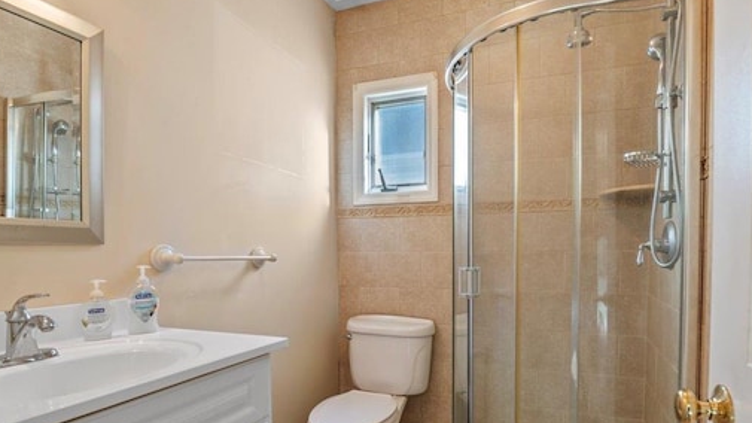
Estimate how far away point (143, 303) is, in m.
1.271
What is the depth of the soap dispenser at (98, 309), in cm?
116.6
